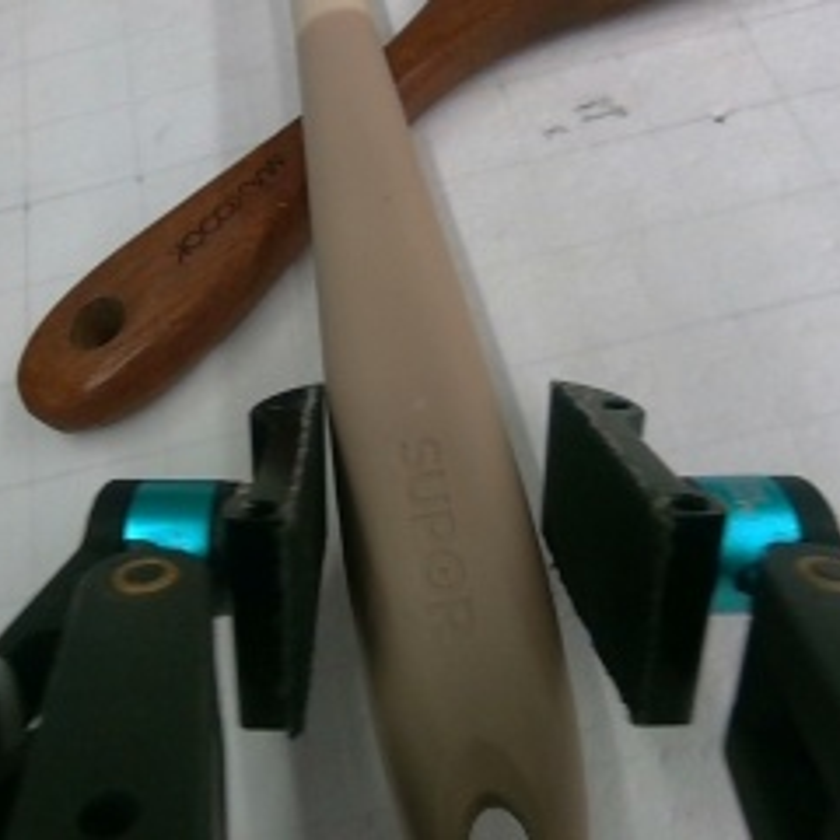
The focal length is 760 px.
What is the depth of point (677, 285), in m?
0.12
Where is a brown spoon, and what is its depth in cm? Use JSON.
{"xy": [155, 306], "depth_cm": 12.1}
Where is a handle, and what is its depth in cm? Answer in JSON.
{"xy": [470, 687], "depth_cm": 7.2}
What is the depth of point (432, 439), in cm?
8.4
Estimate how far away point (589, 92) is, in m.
0.14
